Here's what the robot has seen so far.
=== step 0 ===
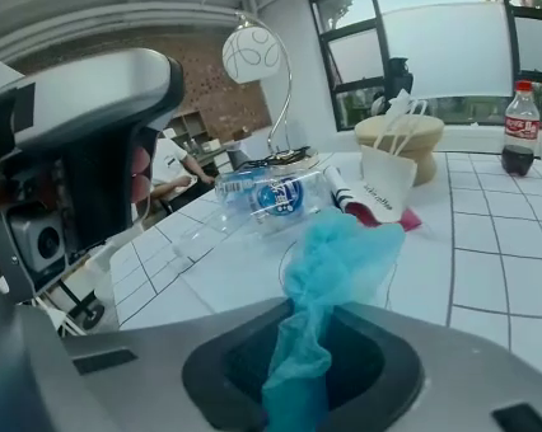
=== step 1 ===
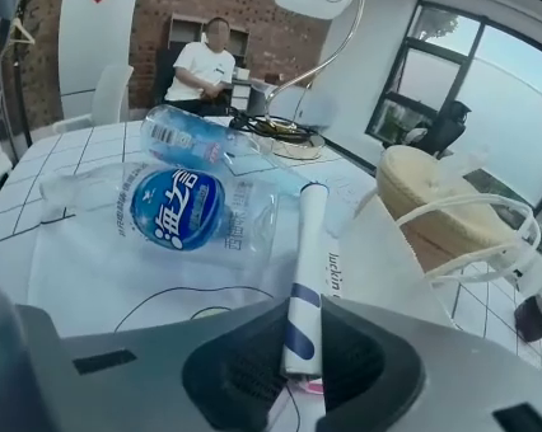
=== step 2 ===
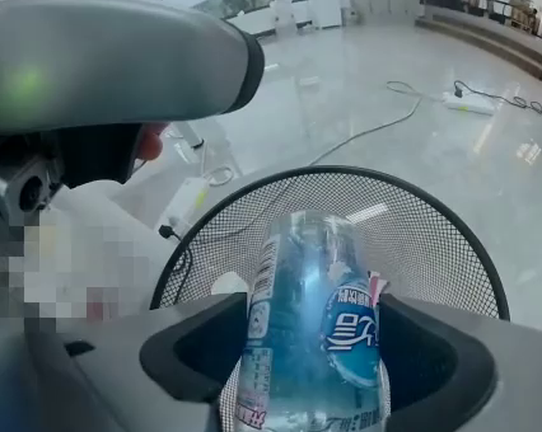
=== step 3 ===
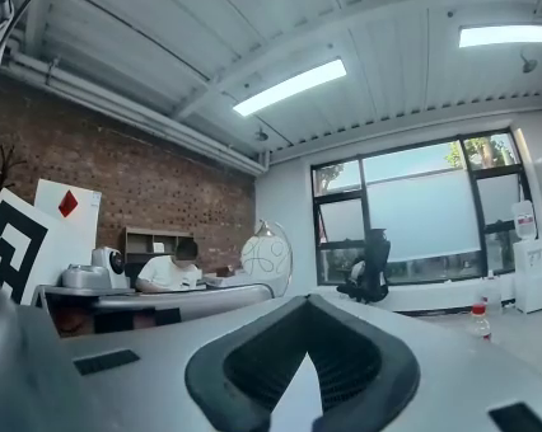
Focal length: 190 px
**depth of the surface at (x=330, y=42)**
~131 cm

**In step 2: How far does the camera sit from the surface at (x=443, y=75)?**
~58 cm

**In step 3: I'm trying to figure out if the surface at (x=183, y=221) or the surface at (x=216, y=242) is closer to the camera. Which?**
The surface at (x=183, y=221)

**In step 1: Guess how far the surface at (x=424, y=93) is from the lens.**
~170 cm

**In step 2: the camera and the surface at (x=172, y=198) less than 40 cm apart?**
No

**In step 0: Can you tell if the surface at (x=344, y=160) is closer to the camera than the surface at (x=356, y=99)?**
Yes

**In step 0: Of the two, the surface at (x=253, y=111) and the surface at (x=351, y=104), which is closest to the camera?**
The surface at (x=351, y=104)

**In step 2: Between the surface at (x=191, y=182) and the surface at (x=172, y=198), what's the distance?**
~9 cm

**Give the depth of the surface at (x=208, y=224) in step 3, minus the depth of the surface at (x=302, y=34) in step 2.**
121 cm

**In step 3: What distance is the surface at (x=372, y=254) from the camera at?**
~198 cm

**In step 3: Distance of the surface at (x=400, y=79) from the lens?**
~156 cm

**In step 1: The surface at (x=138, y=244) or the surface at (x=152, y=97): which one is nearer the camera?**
The surface at (x=138, y=244)

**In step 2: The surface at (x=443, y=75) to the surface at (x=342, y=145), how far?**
~82 cm

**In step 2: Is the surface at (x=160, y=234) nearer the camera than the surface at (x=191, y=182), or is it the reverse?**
The surface at (x=160, y=234)

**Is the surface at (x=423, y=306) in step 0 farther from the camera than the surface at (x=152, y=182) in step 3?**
No

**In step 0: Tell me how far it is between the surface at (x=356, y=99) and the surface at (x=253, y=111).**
~163 cm

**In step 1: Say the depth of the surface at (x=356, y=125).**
~246 cm

